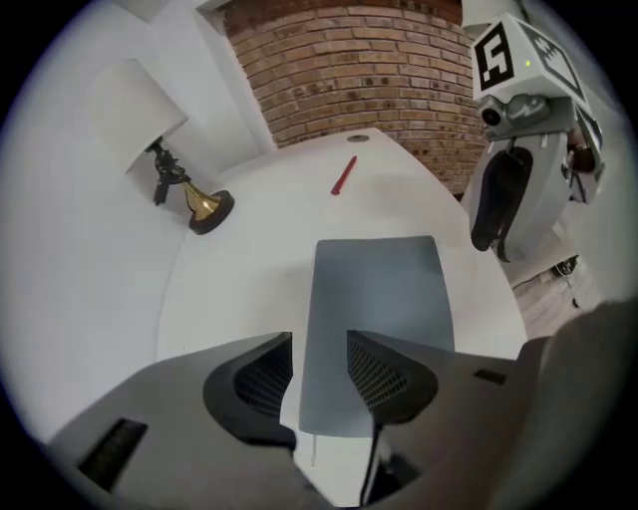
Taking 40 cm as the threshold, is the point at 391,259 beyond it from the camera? No.
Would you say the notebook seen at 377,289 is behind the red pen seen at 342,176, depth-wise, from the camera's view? No.
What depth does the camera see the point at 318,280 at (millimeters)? About 191 mm.
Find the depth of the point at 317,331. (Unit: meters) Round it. About 0.16 m.
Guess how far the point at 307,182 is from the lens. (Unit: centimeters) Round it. About 31 cm.
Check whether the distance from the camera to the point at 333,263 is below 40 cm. Yes.
